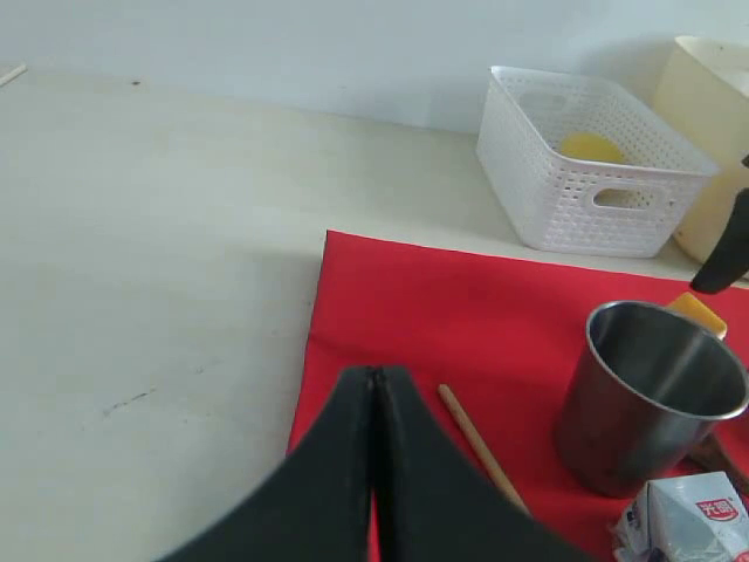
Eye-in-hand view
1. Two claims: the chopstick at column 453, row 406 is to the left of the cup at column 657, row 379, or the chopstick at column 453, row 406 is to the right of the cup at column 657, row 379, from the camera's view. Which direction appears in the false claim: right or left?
right
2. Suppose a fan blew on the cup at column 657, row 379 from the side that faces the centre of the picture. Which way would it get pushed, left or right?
right
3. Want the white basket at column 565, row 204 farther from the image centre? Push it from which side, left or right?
left
